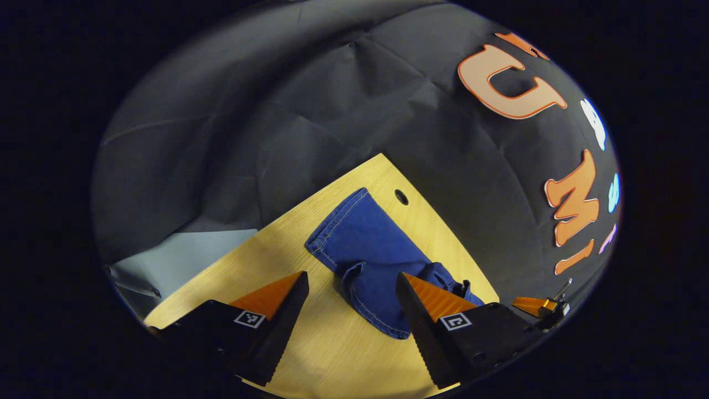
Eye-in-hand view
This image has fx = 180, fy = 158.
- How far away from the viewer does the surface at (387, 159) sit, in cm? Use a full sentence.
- From the lens, the surface at (387, 159) is about 57.8cm away.
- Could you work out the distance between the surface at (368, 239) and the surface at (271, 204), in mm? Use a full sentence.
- The vector from the surface at (368, 239) to the surface at (271, 204) has a length of 532mm.
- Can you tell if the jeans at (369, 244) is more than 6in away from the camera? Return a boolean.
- true
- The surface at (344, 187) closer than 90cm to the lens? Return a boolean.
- true
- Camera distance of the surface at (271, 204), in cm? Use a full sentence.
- Measured from the camera, the surface at (271, 204) is 67.5cm away.
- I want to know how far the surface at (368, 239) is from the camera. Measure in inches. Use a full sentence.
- The surface at (368, 239) lies at roughly 11.6in from the camera.
